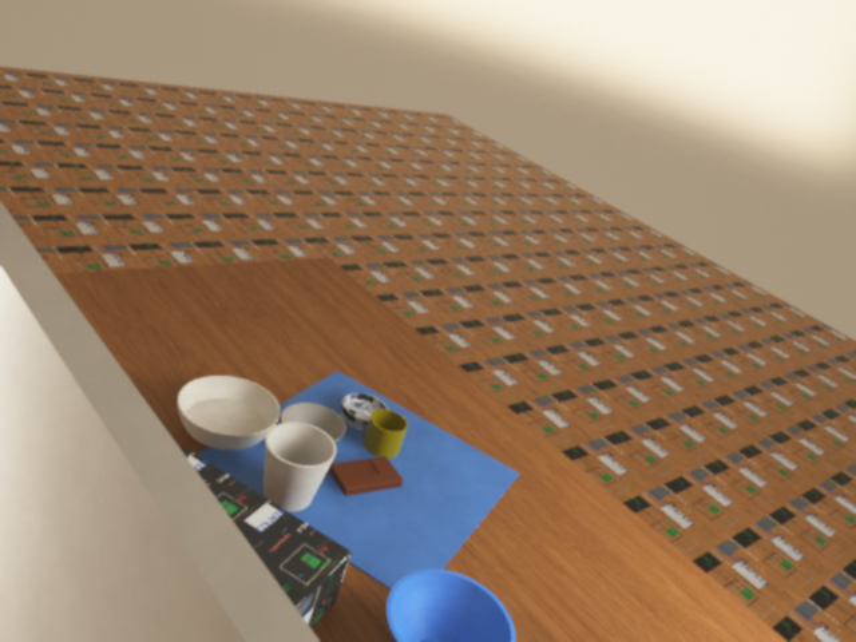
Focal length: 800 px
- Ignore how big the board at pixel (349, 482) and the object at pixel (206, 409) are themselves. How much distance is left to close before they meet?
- ~89 mm.
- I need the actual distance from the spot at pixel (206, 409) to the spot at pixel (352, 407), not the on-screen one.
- ~218 mm.
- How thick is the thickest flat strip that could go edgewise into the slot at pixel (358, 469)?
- ~26 mm.
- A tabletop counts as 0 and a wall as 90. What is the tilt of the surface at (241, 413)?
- ~0°.
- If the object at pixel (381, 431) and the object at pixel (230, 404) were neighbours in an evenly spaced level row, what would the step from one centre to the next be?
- ~219 mm.
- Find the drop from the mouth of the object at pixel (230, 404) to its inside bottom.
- ~30 mm.
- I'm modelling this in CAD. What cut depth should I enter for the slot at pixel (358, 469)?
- ~3 mm.
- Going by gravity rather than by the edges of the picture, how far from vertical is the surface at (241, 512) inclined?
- ~90°.
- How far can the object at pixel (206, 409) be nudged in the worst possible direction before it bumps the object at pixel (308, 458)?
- ~47 mm.
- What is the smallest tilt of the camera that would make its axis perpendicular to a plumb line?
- ~26°.
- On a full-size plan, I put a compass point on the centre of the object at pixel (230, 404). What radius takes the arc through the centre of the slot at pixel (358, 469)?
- ~191 mm.
